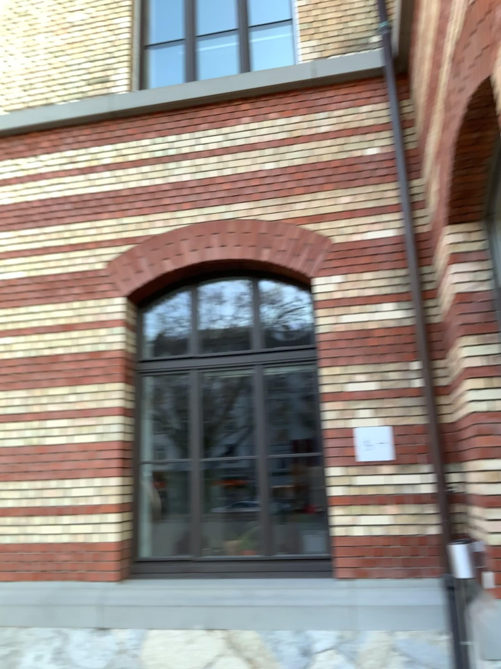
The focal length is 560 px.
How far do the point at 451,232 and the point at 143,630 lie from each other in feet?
11.9

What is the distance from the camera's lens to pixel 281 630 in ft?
13.0

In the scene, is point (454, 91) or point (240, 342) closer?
point (454, 91)

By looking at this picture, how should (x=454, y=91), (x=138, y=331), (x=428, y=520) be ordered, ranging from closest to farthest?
(x=454, y=91) < (x=428, y=520) < (x=138, y=331)

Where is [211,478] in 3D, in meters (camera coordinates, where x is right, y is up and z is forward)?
(-0.32, -1.27, 4.69)

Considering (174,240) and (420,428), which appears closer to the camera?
(420,428)

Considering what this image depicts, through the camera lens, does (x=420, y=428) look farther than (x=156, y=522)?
No

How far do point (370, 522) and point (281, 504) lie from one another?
2.53ft

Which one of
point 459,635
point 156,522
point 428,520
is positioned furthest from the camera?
point 156,522

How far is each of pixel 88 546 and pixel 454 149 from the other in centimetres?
393

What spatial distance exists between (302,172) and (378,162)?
66 centimetres

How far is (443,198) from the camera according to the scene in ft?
11.7

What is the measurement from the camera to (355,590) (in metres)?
3.94

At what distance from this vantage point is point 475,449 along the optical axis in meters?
3.40

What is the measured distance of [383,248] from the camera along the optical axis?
15.1ft

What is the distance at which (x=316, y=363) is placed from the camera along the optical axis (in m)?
4.60

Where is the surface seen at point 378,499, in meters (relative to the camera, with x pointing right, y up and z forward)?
(0.95, -1.27, 4.13)

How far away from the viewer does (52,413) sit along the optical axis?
15.5ft

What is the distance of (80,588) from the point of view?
4250 mm

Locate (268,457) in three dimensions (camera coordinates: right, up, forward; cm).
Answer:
(16, -109, 468)

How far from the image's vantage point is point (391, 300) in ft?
14.7

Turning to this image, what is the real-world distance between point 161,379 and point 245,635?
212cm

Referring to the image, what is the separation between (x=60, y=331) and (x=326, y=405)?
94.3 inches
